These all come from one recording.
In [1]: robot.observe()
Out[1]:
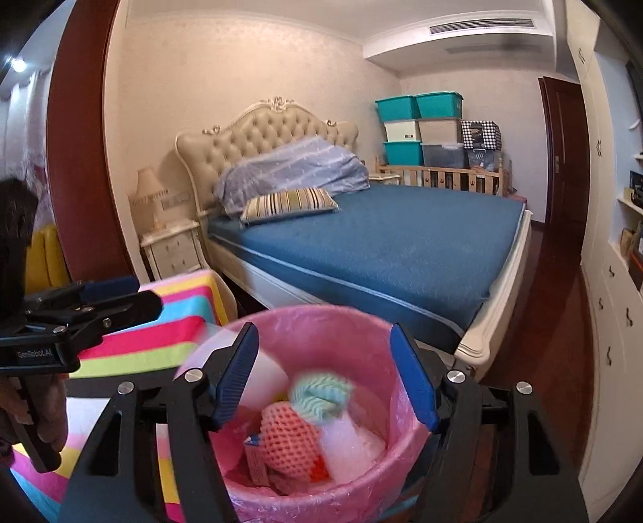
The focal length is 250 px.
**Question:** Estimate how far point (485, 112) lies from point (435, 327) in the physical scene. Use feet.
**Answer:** 12ft.

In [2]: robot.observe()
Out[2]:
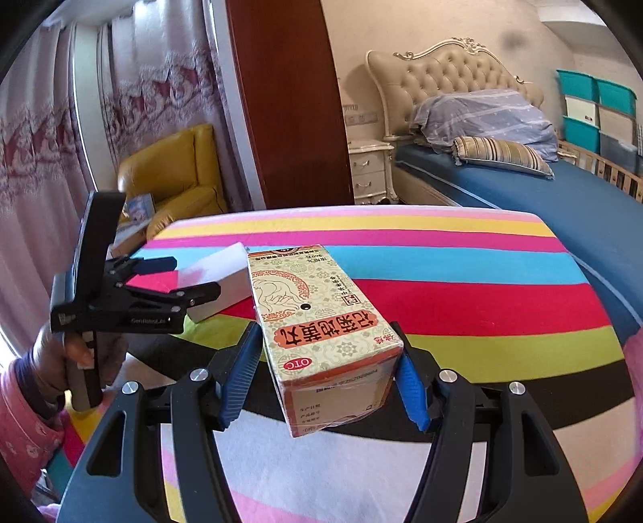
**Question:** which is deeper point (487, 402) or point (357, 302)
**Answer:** Point (357, 302).

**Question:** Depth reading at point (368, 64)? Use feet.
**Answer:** 4ft.

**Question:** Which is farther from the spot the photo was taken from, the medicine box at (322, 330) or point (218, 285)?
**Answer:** Point (218, 285).

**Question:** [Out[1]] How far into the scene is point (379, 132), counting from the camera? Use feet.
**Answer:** 10ft.

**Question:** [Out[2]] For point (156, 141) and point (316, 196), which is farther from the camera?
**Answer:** Point (156, 141).

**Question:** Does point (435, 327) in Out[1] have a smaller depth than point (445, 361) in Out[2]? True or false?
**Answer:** False.

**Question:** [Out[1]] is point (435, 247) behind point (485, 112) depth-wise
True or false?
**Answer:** False.

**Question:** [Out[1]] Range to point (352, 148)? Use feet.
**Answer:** 9ft.

